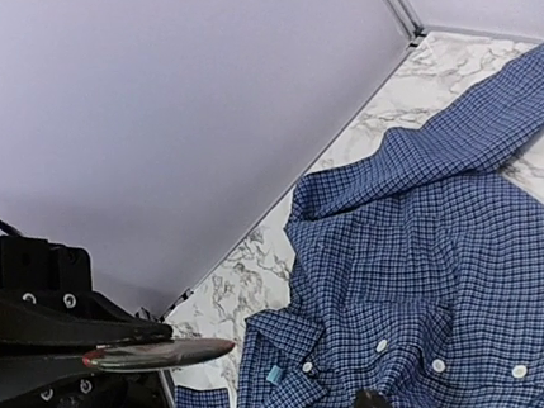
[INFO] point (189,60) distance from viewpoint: 630 millimeters
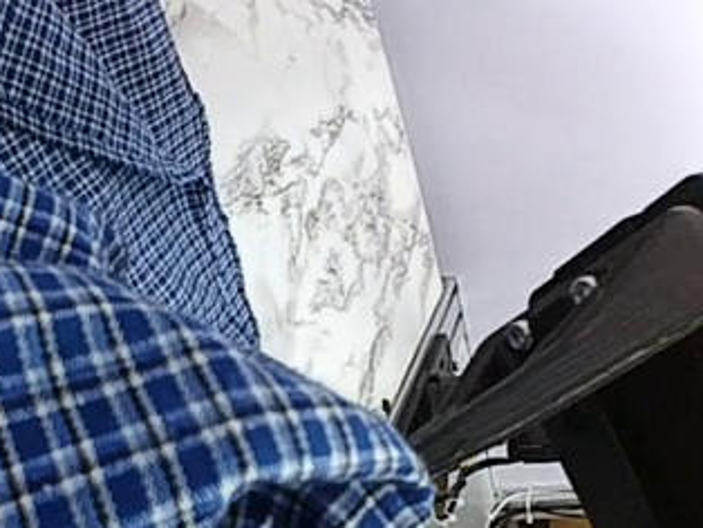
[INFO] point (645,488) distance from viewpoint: 158 millimeters
